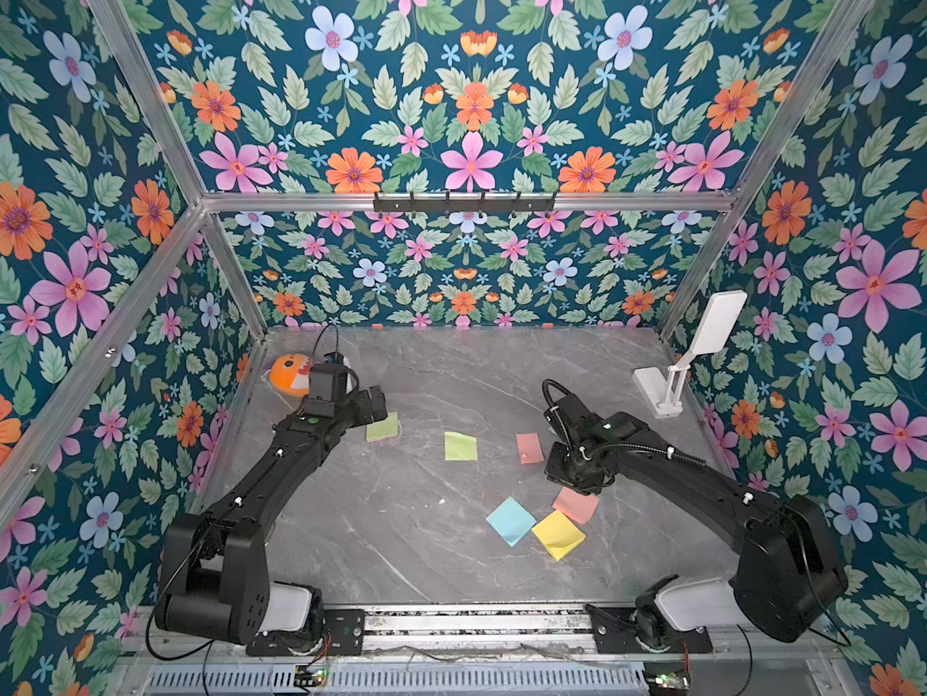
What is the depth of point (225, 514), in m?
0.458
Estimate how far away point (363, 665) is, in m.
0.721
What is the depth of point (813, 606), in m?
0.429
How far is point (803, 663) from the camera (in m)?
0.731
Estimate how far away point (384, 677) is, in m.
0.712
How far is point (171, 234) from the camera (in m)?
0.864
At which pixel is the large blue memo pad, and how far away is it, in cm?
(511, 520), 88.2 cm
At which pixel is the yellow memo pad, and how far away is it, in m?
(558, 535), 0.858 m
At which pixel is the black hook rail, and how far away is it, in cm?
(384, 202), 93.6 cm
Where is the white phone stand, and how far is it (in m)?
(663, 398), 1.013 m
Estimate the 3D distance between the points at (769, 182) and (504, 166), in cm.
55.1
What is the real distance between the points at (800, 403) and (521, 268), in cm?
65.6
